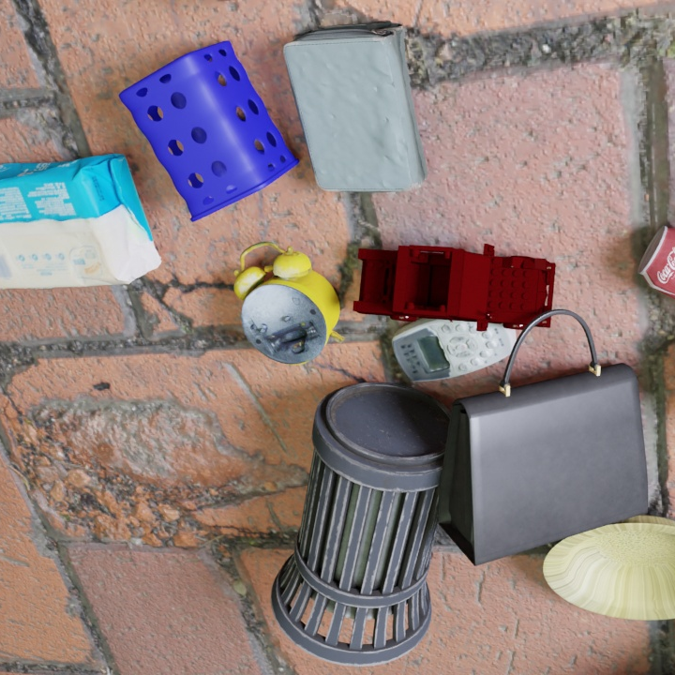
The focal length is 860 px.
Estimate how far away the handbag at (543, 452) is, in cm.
73.2
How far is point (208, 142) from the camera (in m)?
0.666
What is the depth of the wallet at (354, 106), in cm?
68.8
